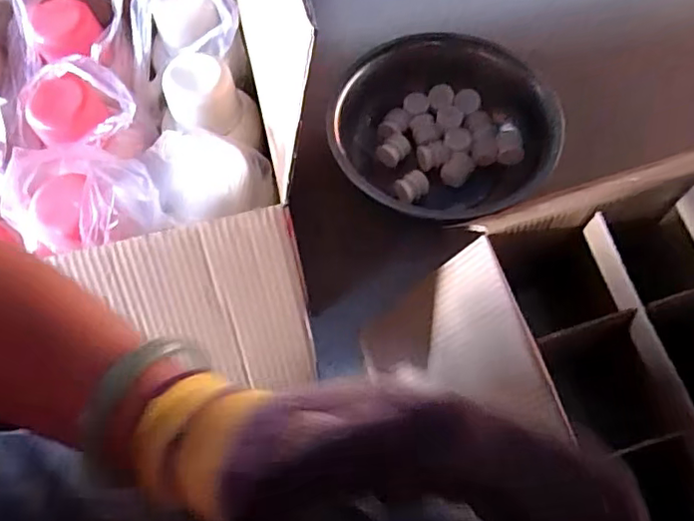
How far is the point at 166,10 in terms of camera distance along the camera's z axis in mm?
750

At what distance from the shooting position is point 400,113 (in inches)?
37.93

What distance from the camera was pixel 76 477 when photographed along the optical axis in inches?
13.33

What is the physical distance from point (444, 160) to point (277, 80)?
0.379 m

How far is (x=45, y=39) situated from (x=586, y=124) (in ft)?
2.664

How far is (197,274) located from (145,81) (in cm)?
33.9

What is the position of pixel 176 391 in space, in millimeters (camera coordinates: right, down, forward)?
(-68, 52, 236)

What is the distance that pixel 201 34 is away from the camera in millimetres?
731

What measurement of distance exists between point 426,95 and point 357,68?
0.390ft

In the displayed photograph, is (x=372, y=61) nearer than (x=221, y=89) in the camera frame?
No

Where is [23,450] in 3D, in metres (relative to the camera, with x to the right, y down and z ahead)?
(-0.203, 0.119, 0.371)

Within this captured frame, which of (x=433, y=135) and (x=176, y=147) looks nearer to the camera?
(x=176, y=147)

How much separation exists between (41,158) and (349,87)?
46.8cm

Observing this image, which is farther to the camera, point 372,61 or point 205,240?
point 372,61

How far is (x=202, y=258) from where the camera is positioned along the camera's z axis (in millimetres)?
568

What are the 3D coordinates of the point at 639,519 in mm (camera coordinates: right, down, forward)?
(100, 89, 203)

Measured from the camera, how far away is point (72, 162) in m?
0.635

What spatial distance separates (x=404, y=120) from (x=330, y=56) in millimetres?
158

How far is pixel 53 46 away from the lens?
72.7cm

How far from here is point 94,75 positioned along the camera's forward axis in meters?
0.644

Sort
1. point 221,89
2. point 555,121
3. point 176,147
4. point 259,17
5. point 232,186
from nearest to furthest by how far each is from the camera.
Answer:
point 176,147 < point 232,186 < point 221,89 < point 555,121 < point 259,17

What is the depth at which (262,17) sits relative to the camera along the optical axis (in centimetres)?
100.4

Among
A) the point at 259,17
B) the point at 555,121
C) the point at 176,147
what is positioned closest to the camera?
the point at 176,147
